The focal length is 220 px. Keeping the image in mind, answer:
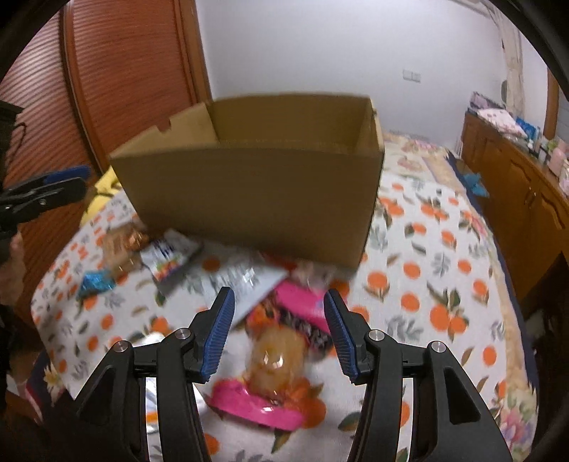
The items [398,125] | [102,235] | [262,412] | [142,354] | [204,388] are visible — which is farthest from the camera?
[398,125]

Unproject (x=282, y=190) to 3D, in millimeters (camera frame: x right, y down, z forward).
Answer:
(3, -33, 160)

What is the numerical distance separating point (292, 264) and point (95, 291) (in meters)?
0.260

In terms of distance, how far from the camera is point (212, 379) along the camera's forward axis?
14.1 cm

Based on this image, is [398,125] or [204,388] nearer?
[204,388]

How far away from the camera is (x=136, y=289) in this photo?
0.210 meters

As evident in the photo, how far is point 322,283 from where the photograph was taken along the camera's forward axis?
16.8 centimetres

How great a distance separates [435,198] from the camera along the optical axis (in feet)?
0.888

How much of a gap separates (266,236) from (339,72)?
196.8 centimetres

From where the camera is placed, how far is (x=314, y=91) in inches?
65.26

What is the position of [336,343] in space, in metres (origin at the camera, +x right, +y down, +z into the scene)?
(0.027, 0.050, 0.091)

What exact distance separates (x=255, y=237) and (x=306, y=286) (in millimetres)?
76

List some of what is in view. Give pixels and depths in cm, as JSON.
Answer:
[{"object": "silver-white pouch", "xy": [245, 284], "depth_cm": 17.8}, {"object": "pink-ended pack", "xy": [274, 380], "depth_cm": 11.2}]

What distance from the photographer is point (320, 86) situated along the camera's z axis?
1.605 meters

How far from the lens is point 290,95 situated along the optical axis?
0.305 m

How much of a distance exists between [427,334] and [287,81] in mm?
2132

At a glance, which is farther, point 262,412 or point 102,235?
point 102,235

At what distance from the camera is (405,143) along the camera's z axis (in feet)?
3.505
